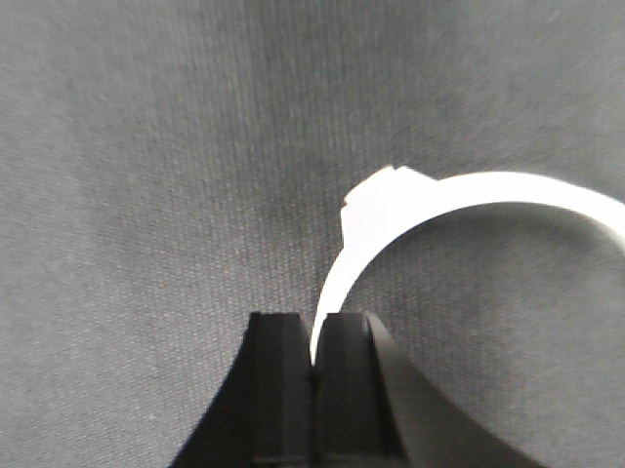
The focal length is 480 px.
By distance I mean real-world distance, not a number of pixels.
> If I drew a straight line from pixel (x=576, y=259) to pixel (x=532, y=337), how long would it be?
Close to 1.2 inches.
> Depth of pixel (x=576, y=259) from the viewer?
That's 6.5 inches.
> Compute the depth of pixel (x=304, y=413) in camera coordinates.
Depth: 3.1 inches.
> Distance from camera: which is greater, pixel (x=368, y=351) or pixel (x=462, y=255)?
Pixel (x=462, y=255) is more distant.
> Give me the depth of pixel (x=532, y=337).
It's about 6.8 inches away.
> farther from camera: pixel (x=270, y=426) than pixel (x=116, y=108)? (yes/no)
No.
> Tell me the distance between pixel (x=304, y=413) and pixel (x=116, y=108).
Best guess: 5.3 inches.
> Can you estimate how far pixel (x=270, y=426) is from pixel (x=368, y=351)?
1.1 inches
